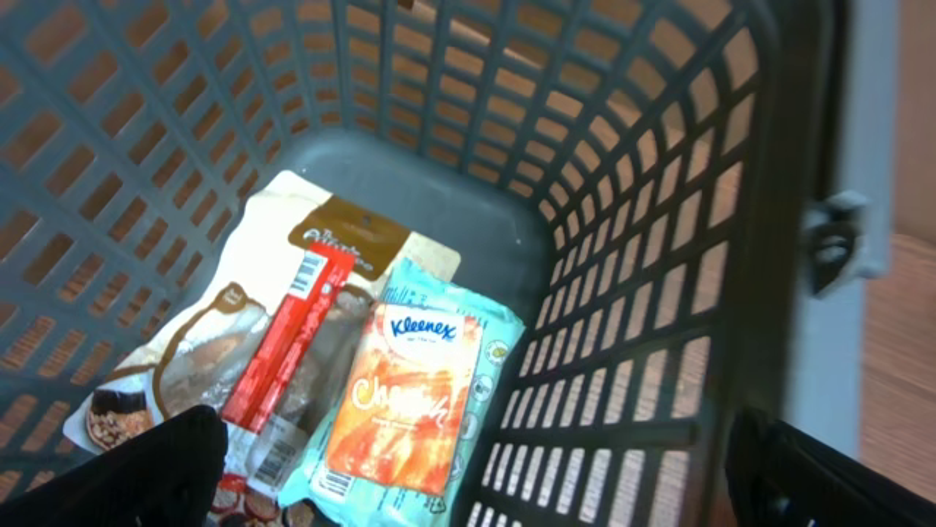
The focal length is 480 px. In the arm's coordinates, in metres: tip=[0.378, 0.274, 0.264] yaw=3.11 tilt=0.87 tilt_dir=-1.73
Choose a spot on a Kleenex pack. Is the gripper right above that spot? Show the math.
Kleenex pack: at (417, 403)
Spot straight below the gripper: (424, 449)
Offset right in the picture ≈ -0.004 m
Offset up in the picture ≈ 0.019 m
Picture right, in the arm's axes = (cos(yaw), sin(yaw)) = (cos(3.11), sin(3.11)) = (-1.000, 0.032)
Picture up, in the arm's axes = (-sin(yaw), cos(yaw)) = (-0.032, -1.000)
Move = offset right * picture right + offset up * picture up = -0.004 * (-1.000, 0.032) + 0.019 * (-0.032, -1.000) = (0.003, -0.019) m
New position = tip + move = (0.378, 0.274) + (0.003, -0.019) = (0.381, 0.255) m
Distance to move = sqrt(0.003^2 + (-0.019)^2) = 0.019 m
Lined up (within 0.02 m)? 0.019 < 0.02, so yes
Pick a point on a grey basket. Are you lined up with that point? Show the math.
Grey basket: at (642, 337)
Spot straight below the gripper: (424, 449)
Offset right in the picture ≈ 0.082 m
Offset up in the picture ≈ 0.042 m
Picture right, in the arm's axes = (cos(yaw), sin(yaw)) = (cos(3.11), sin(3.11)) = (-1.000, 0.032)
Picture up, in the arm's axes = (-sin(yaw), cos(yaw)) = (-0.032, -1.000)
Move = offset right * picture right + offset up * picture up = 0.082 * (-1.000, 0.032) + 0.042 * (-0.032, -1.000) = (-0.083, -0.039) m
New position = tip + move = (0.378, 0.274) + (-0.083, -0.039) = (0.295, 0.235) m
Distance to move = sqrt((-0.083)^2 + (-0.039)^2) = 0.092 m
Lined up (within 0.02 m)? 0.092 >= 0.02, so no
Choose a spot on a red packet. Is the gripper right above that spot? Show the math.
Red packet: at (290, 344)
Spot straight below the gripper: (424, 449)
Offset right in the picture ≈ -0.079 m
Offset up in the picture ≈ 0.062 m
Picture right, in the arm's axes = (cos(yaw), sin(yaw)) = (cos(3.11), sin(3.11)) = (-1.000, 0.032)
Picture up, in the arm's axes = (-sin(yaw), cos(yaw)) = (-0.032, -1.000)
Move = offset right * picture right + offset up * picture up = -0.079 * (-1.000, 0.032) + 0.062 * (-0.032, -1.000) = (0.077, -0.065) m
New position = tip + move = (0.378, 0.274) + (0.077, -0.065) = (0.455, 0.209) m
Distance to move = sqrt(0.077^2 + (-0.065)^2) = 0.101 m
Lined up (within 0.02 m)? 0.101 >= 0.02, so no
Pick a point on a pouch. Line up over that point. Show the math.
Pouch: at (344, 233)
Spot straight below the gripper: (424, 449)
Offset right in the picture ≈ -0.058 m
Offset up in the picture ≈ 0.150 m
Picture right, in the arm's axes = (cos(yaw), sin(yaw)) = (cos(3.11), sin(3.11)) = (-1.000, 0.032)
Picture up, in the arm's axes = (-sin(yaw), cos(yaw)) = (-0.032, -1.000)
Move = offset right * picture right + offset up * picture up = -0.058 * (-1.000, 0.032) + 0.150 * (-0.032, -1.000) = (0.053, -0.152) m
New position = tip + move = (0.378, 0.274) + (0.053, -0.152) = (0.431, 0.122) m
Distance to move = sqrt(0.053^2 + (-0.152)^2) = 0.161 m
Lined up before the move (within 0.02 m)? 0.161 >= 0.02, so no
